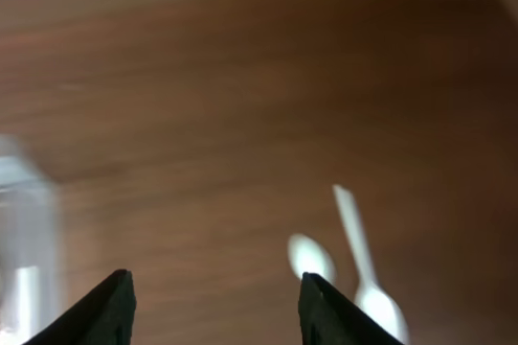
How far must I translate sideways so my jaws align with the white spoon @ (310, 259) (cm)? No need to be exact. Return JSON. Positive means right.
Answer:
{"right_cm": 10}
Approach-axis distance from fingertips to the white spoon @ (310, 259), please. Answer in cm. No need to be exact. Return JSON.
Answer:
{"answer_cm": 21}
